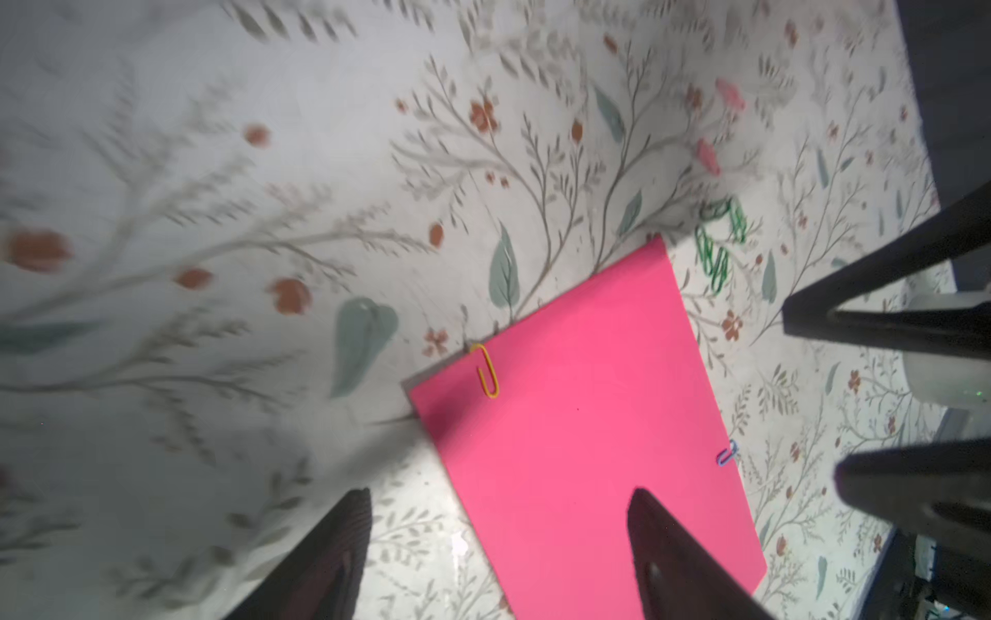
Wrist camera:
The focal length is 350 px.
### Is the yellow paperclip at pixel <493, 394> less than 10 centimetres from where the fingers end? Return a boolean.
True

